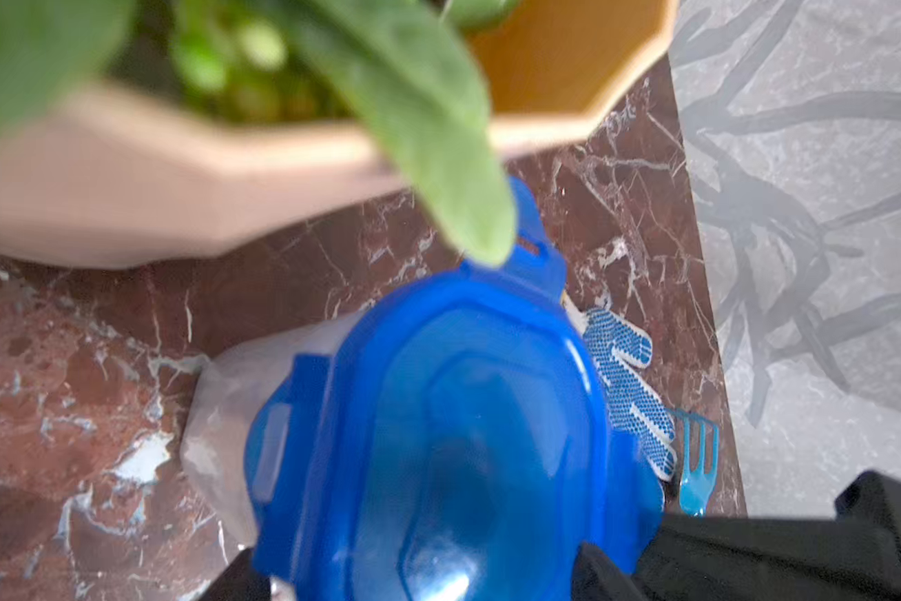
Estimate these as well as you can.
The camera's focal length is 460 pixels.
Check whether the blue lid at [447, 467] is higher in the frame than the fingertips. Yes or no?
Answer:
yes
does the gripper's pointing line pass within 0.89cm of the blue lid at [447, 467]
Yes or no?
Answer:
no
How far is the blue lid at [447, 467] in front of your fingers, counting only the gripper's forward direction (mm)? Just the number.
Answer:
8
